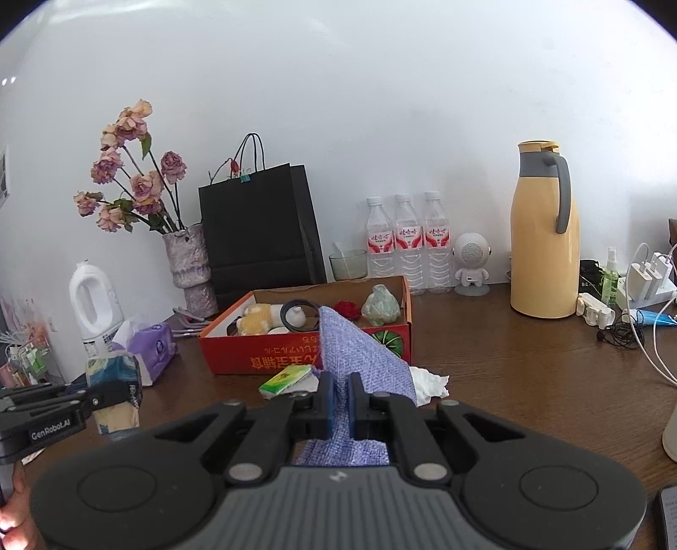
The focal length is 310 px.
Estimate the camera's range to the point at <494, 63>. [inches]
20 inches

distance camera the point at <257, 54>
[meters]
0.59 meters

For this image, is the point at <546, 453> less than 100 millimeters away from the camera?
yes

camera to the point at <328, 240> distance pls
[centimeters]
74 centimeters

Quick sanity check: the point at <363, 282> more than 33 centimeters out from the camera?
yes

